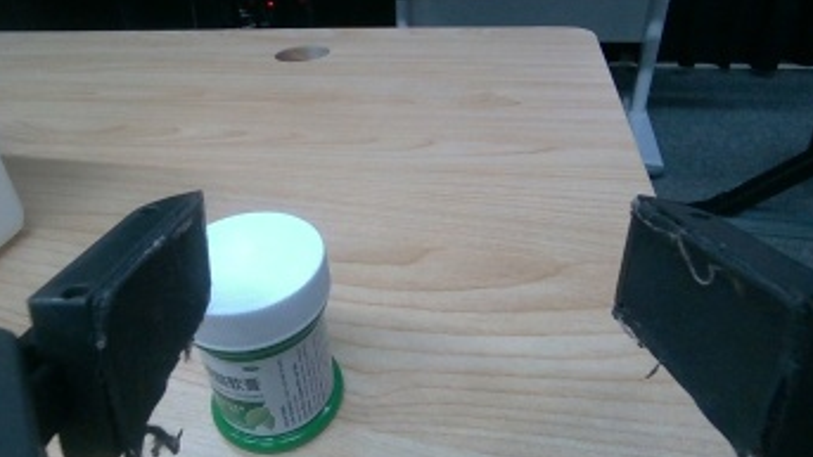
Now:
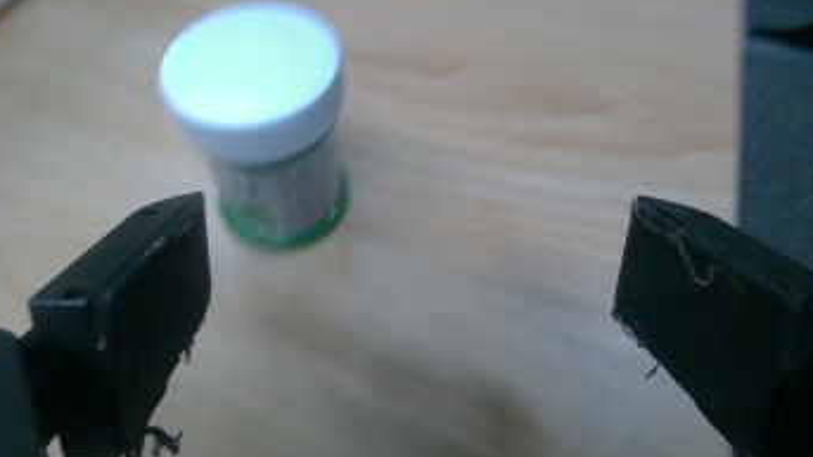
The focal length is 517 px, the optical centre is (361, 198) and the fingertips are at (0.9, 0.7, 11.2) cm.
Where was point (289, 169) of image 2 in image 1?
[285, 353]
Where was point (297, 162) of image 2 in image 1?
[292, 345]
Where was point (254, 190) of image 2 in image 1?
[252, 382]
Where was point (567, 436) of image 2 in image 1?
out of view
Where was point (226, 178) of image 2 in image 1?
[222, 376]
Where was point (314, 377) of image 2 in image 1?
out of view
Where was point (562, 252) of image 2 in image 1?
[562, 411]
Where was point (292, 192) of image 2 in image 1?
[289, 381]
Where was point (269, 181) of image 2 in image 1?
[266, 370]
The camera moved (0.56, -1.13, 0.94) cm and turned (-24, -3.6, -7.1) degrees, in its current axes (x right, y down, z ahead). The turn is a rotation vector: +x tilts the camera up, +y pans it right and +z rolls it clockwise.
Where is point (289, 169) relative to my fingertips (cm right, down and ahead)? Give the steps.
Match in image 1: (285, 353)
Lens distortion: small
Without the rotation = (285, 353) rotated by (24, 3.6, 7.1) degrees = (316, 124)
Disparity in y = 124 - 169 = -45 px
Pixels from centre = 124 - 198 = -74 px
Depth = (focal length * move down - pixels from centre * move ahead) / disparity = (517 * (-1.13) - (-74) * 0.94) / (-45) = (-584.21 - (-69.56)) / (-45) = -514.65 / (-45) = 11.4 cm
Right of the camera = (x - centre x) * depth / focal length = (289 - 361) * 11.4 / 517 = -1.6 cm
Down from the camera = (y - centre y) * depth / focal length = (169 - 198) * 11.4 / 517 = -0.6 cm
Offset = (right, down, depth) - fingertips = (-1.6, -0.6, 11.4) - (0.9, 0.7, 11.2) = (-2.5, -1.3, 0.2) cm
Would the fingertips close on that exact spot? maybe
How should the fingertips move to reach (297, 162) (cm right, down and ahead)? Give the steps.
Match in image 1: (292, 345)
Lens distortion: small
Without the rotation = (292, 345) rotated by (24, 3.6, 7.1) degrees = (323, 117)
Disparity in y = 117 - 162 = -45 px
Pixels from centre = 117 - 198 = -81 px
Depth = (focal length * move down - pixels from centre * move ahead) / disparity = (517 * (-1.13) - (-81) * 0.94) / (-45) = (-584.21 - (-76.14)) / (-45) = -508.07 / (-45) = 11.3 cm
Right of the camera = (x - centre x) * depth / focal length = (297 - 361) * 11.3 / 517 = -1.4 cm
Down from the camera = (y - centre y) * depth / focal length = (162 - 198) * 11.3 / 517 = -0.8 cm
Offset = (right, down, depth) - fingertips = (-1.4, -0.8, 11.3) - (0.9, 0.7, 11.2) = (-2.3, -1.5, 0.1) cm
Would the fingertips close on that exact spot? maybe
